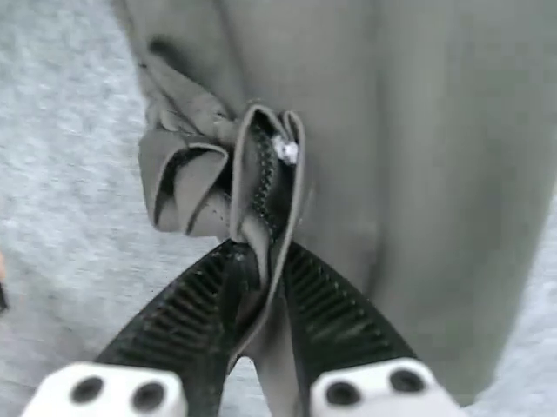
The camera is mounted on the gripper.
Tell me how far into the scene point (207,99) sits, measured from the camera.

14.3cm.

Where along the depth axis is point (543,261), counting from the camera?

17.0cm.

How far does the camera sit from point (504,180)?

14.8cm.

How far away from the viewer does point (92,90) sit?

15.3cm.

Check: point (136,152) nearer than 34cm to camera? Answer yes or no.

Yes.

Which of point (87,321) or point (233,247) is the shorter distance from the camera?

Point (233,247).

